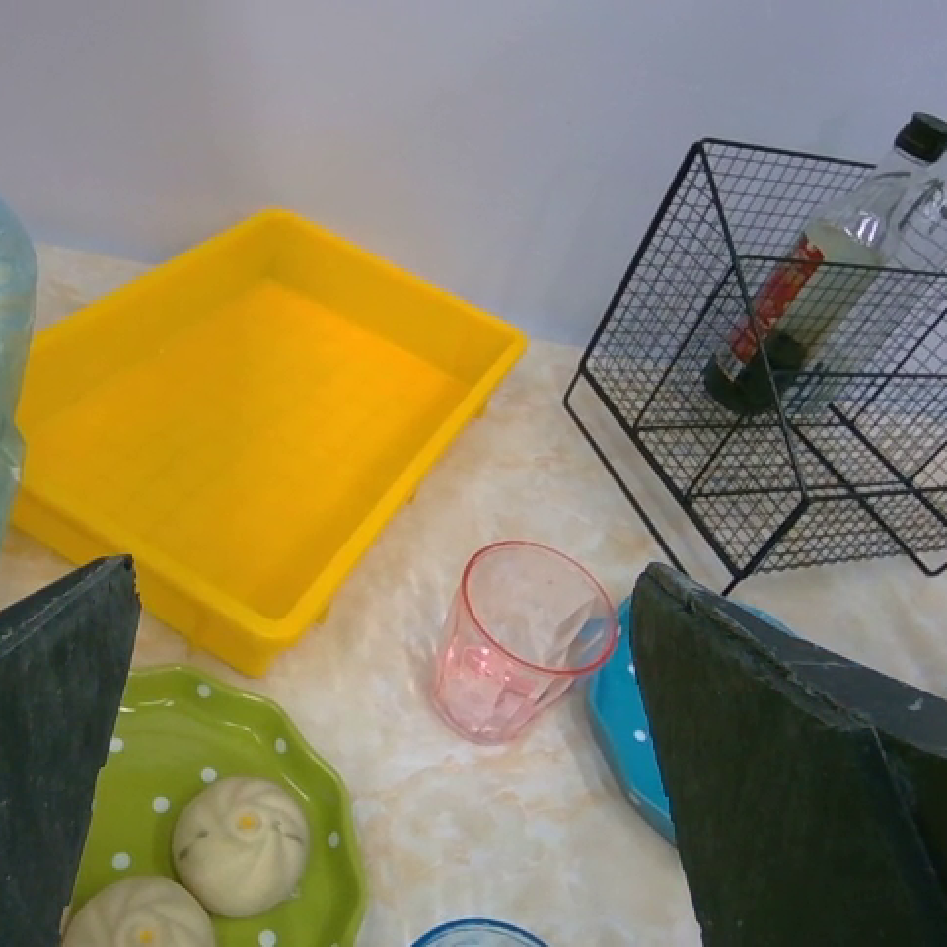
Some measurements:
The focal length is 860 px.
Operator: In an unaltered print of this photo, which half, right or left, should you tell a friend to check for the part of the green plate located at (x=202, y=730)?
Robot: left
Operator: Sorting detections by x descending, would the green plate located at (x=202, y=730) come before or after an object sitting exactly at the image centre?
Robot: after
